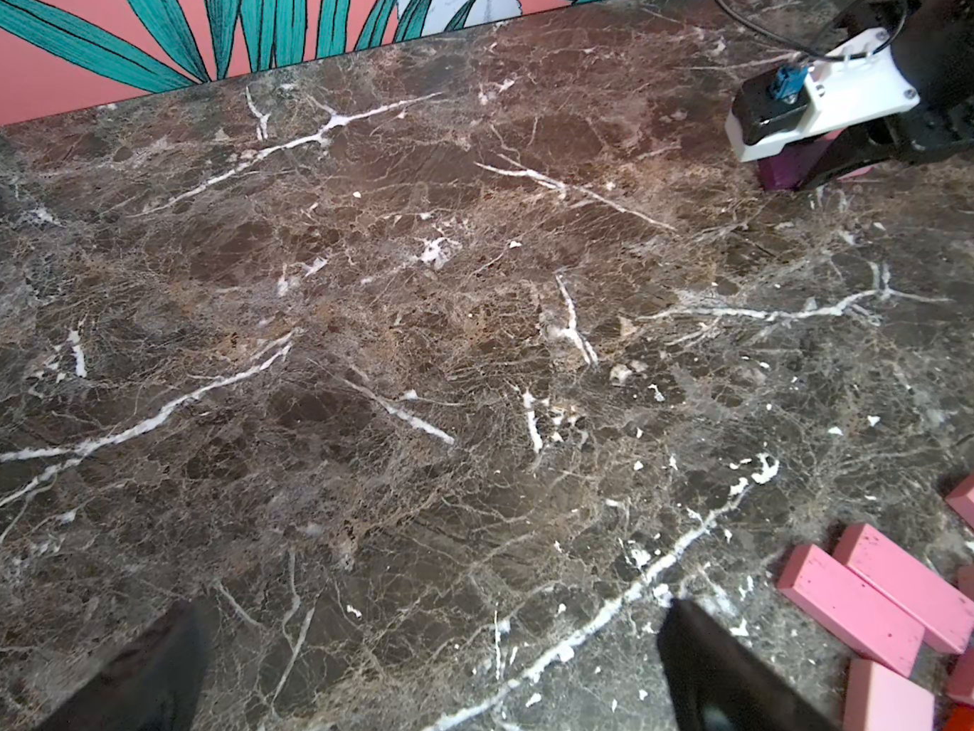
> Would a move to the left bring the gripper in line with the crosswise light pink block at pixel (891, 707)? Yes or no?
No
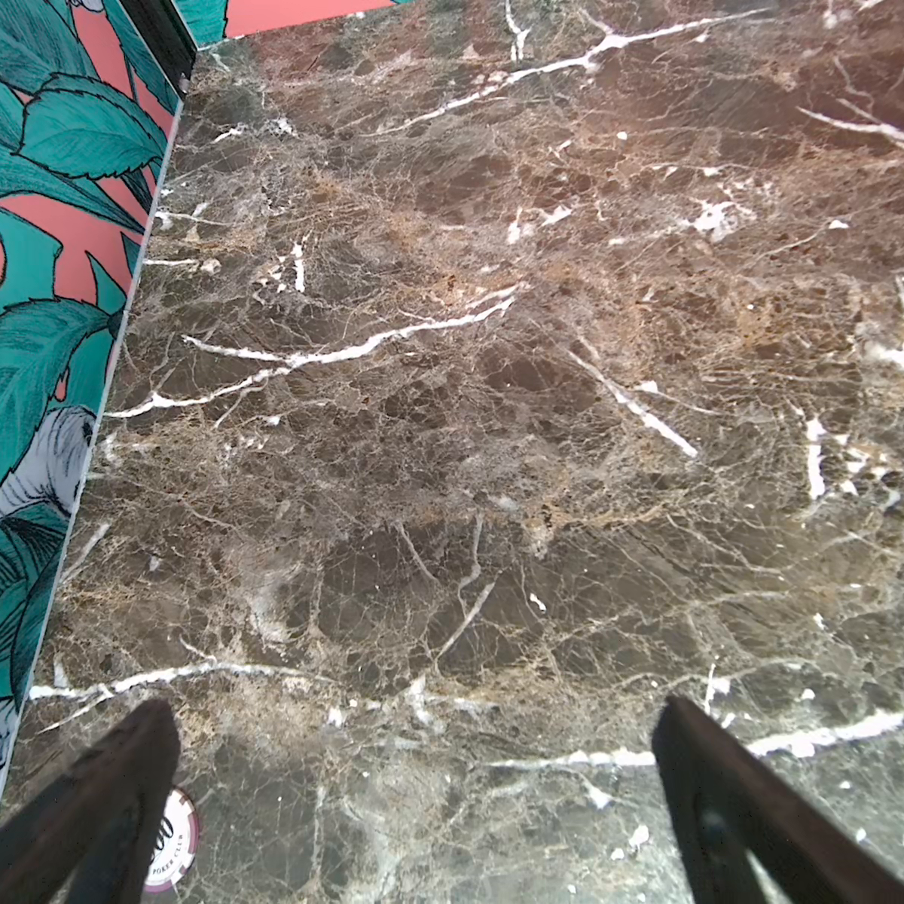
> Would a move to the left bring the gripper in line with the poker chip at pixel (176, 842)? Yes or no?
Yes
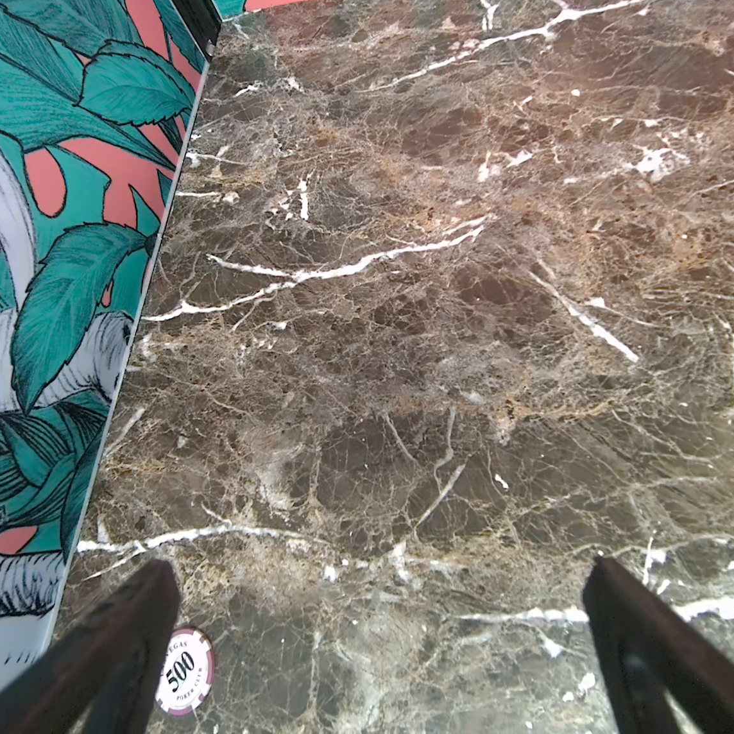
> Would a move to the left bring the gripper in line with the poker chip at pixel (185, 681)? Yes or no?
Yes
